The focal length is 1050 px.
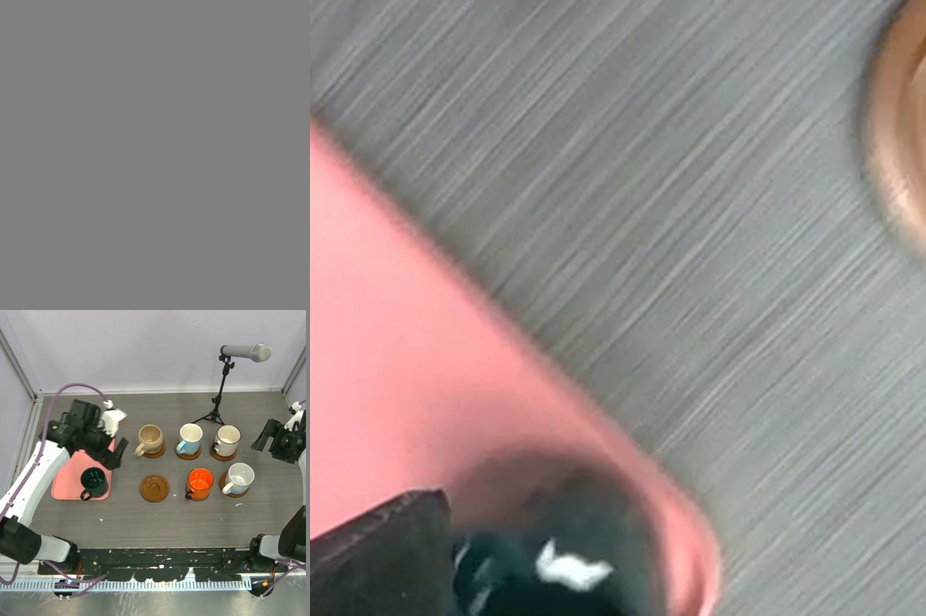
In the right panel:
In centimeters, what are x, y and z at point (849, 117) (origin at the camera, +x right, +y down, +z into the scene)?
(7.4, -6.0, 32.7)

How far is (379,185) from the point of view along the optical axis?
346 millimetres

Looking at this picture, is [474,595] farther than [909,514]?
No

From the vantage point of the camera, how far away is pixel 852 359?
340 millimetres

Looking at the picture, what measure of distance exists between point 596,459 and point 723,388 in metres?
0.048

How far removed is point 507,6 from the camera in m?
0.333

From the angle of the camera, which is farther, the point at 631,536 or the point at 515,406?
the point at 515,406

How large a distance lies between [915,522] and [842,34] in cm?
16.3

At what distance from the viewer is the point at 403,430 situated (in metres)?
0.355

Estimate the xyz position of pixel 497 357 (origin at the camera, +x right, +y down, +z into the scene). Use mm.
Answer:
(-37, 17, 348)

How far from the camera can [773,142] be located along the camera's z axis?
1.087 ft

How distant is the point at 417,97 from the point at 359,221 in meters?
0.043

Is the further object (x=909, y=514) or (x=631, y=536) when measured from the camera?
(x=909, y=514)

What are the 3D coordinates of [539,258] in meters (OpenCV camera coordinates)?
(-0.024, -0.015, 0.345)

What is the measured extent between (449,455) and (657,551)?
0.249ft

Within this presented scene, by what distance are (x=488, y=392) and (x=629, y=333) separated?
50 mm

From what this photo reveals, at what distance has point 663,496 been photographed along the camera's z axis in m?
0.350

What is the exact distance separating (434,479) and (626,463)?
0.209 feet

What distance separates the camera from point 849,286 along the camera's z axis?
0.336 m

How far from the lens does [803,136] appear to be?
0.330m

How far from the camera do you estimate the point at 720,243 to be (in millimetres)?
338
